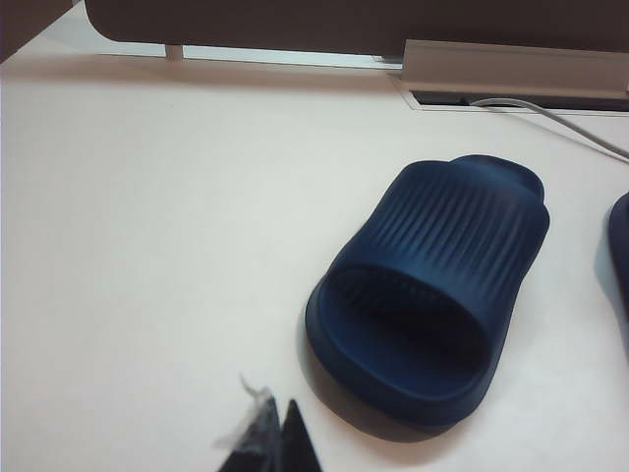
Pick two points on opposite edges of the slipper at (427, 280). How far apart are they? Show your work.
Real size ~ 9.8 cm
Opposite edges: (342, 249), (511, 311)
Size in the image = sqrt((511 - 342)**2 + (311 - 249)**2) = 180 px
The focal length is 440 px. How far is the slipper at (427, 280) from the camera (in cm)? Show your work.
Distance from the camera = focal length * real size / size in the image = 440 * 9.8 / 180 = 24.0 cm
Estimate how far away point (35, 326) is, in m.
0.248
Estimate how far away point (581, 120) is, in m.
0.585
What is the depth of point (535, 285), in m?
0.316
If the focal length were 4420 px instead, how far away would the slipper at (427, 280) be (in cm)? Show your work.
Distance from the camera = focal length * real size / size in the image = 4420 * 9.8 / 180 = 240.6 cm
